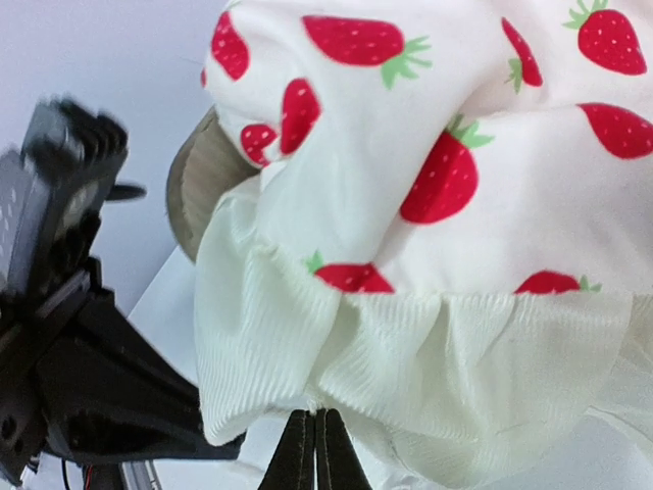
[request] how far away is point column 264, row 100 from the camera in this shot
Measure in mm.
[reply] 74 millimetres
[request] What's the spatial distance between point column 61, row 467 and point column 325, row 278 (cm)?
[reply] 54 centimetres
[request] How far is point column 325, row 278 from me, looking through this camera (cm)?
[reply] 7 centimetres
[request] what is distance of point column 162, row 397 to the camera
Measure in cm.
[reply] 11 centimetres
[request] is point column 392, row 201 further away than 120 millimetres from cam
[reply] No
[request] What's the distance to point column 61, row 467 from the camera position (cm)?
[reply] 33 centimetres
